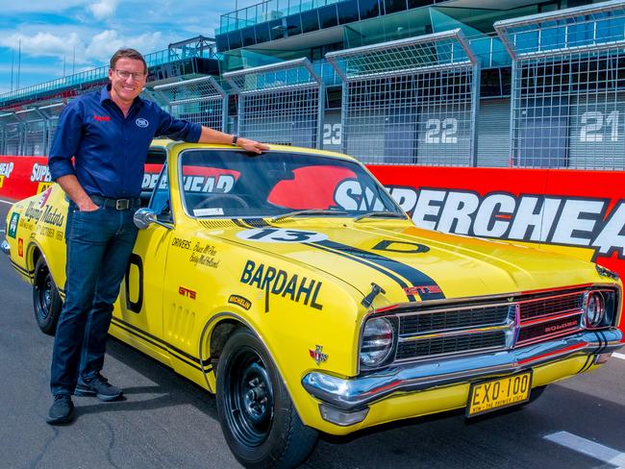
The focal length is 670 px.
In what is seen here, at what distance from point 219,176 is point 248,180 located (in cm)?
19

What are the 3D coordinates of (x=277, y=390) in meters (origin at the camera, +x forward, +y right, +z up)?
(3.02, -0.16, -0.70)

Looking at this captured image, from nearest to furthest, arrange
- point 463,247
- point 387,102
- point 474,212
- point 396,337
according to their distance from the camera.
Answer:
point 396,337 < point 463,247 < point 474,212 < point 387,102

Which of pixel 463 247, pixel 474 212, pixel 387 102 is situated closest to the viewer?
pixel 463 247

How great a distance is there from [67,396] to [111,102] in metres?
1.75

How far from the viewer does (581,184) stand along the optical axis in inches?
242

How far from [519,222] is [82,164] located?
13.7ft

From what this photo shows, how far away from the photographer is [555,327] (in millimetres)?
3533

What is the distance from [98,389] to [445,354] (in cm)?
229

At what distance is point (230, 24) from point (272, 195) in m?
37.9

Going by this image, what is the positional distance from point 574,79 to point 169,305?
491 centimetres

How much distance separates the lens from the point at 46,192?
5879 mm

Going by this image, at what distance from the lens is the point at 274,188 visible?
443cm

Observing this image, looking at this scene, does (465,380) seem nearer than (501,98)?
Yes

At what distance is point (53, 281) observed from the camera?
5.29m

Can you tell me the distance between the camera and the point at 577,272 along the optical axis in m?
3.62

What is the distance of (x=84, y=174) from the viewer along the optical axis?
3982 millimetres

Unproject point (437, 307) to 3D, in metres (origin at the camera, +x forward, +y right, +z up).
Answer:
(3.01, 0.56, -0.32)

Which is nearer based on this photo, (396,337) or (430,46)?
(396,337)

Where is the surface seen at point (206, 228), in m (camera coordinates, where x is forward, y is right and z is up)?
(3.92, -0.62, 0.04)

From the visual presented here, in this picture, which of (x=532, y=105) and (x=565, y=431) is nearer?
(x=565, y=431)

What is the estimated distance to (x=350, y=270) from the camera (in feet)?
9.86

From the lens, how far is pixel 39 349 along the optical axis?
5.24 meters
